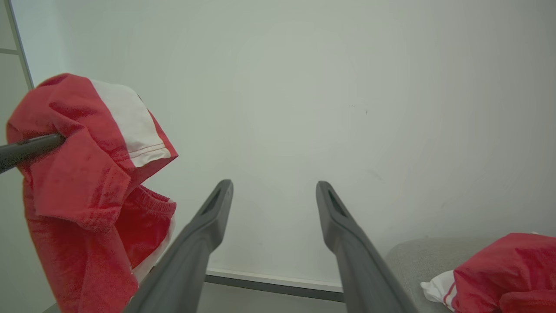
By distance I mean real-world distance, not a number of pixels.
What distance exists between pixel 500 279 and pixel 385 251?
1.329 feet

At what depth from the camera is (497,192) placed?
1.546ft

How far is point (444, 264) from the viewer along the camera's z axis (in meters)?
0.339

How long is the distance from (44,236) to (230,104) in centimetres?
50.7

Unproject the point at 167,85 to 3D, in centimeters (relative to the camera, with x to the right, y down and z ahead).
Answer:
(-33.2, -27.0, 64.6)

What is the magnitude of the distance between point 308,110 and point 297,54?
134 mm

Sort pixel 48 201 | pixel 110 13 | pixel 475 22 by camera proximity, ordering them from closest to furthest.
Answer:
1. pixel 48 201
2. pixel 475 22
3. pixel 110 13

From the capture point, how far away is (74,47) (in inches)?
27.83

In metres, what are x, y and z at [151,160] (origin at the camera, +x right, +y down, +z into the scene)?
(-0.118, -0.012, 0.200)

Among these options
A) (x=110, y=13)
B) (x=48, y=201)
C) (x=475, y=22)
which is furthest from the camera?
(x=110, y=13)

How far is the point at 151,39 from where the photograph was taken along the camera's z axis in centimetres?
61.5

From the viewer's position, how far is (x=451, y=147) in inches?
18.66

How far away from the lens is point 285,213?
658 millimetres

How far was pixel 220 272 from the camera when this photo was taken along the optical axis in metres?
0.809

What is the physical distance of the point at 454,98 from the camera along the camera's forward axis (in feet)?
1.461

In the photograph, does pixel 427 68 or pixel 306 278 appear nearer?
pixel 427 68

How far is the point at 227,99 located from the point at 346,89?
32.2 cm

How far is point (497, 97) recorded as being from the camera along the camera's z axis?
0.420 m

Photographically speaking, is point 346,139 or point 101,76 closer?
point 346,139

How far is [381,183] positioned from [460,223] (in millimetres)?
221

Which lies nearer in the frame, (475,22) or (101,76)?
(475,22)

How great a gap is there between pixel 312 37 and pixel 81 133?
0.499m

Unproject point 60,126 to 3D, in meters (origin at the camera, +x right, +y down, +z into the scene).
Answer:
(-0.180, -0.039, 0.171)
